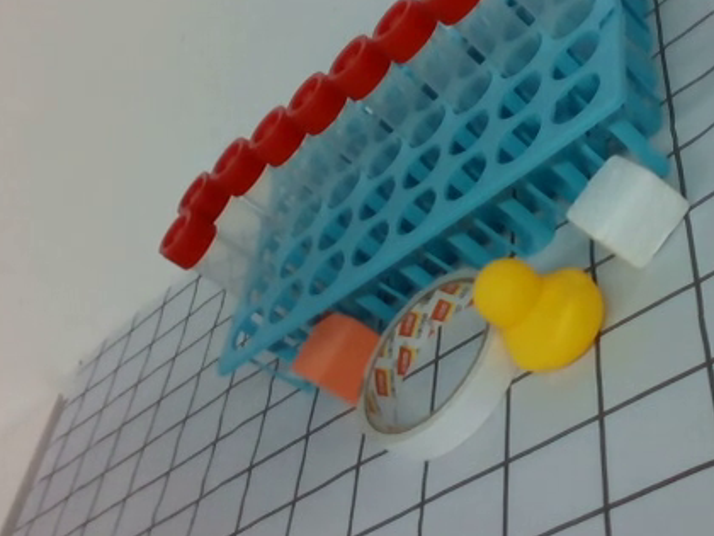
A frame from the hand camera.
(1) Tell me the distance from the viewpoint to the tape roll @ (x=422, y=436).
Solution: 41.3cm
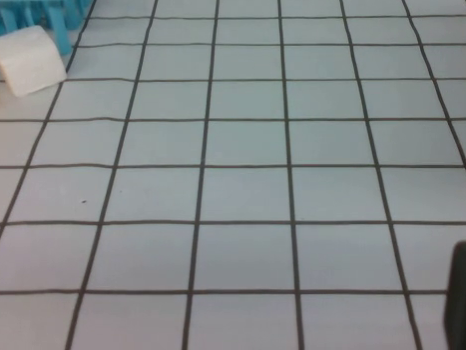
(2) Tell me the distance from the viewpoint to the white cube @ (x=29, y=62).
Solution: 35.5cm
